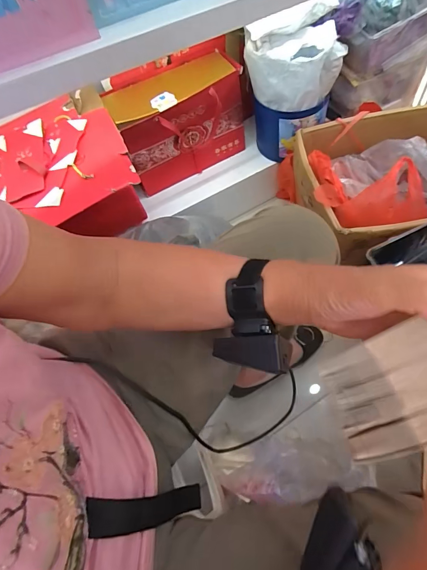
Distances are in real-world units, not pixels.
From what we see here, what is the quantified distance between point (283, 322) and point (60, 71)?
1.685 ft

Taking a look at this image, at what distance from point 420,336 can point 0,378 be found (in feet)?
0.919

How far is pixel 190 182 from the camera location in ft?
3.099

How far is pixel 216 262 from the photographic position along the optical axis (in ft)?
1.094

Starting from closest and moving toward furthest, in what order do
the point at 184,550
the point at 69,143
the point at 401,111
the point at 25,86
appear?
the point at 184,550 → the point at 25,86 → the point at 69,143 → the point at 401,111

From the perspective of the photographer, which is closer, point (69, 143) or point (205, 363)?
point (205, 363)

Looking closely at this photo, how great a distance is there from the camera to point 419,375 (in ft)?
0.777

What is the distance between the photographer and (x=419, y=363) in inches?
9.35

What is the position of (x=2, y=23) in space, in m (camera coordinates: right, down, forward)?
(-0.293, -0.365, 0.445)

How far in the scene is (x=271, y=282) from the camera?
30.4 cm

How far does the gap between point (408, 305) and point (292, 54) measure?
665 millimetres

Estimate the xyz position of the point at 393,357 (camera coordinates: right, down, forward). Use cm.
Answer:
(13.3, 5.1, 24.8)

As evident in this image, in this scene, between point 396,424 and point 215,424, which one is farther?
point 215,424

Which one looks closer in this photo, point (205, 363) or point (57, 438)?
point (57, 438)

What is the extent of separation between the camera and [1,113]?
526mm

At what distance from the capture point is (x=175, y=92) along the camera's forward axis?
0.741m

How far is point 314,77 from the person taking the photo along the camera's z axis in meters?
0.685

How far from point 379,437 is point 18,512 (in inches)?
8.80

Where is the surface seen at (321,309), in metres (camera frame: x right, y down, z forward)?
(0.092, 0.018, 0.284)

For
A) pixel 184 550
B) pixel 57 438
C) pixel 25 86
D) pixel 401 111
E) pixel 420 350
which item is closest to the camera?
pixel 420 350

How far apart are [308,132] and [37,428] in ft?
2.592

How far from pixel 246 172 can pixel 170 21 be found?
1.510 ft

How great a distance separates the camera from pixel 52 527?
0.228 meters
